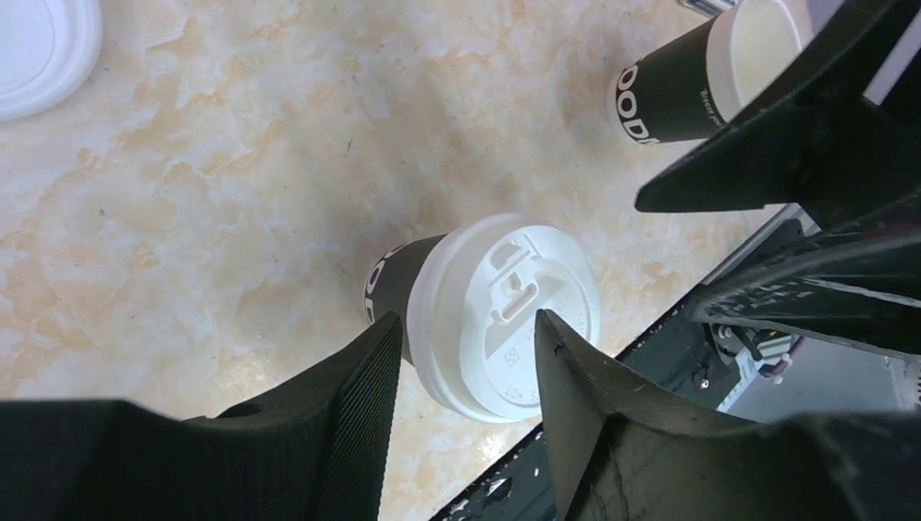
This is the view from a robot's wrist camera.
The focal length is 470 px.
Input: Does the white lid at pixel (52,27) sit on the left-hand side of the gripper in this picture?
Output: Yes
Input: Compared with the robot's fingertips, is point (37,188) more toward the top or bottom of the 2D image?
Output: Top
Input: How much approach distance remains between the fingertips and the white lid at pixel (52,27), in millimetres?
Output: Around 111 millimetres
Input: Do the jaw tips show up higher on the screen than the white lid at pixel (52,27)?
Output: No
